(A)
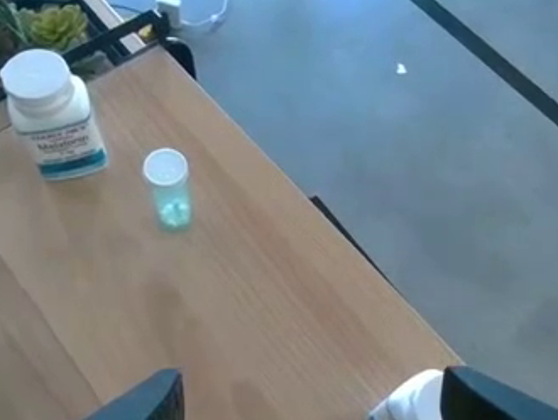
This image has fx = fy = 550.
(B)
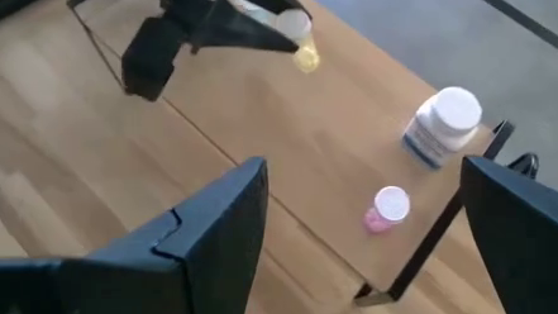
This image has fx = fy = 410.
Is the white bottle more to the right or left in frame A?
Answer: Left.
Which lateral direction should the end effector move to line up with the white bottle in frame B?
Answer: Right.
